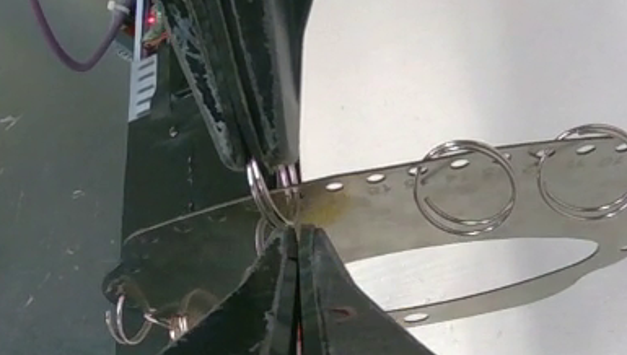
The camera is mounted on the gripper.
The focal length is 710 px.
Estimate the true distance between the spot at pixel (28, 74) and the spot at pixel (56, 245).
19.7 cm

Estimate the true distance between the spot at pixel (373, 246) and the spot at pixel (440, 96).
27.2 cm

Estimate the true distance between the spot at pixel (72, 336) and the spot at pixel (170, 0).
44.1 cm

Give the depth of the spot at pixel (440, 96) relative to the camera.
42.5 cm

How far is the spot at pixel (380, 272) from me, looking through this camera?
40.4 cm

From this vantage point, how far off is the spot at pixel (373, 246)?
16.8 cm

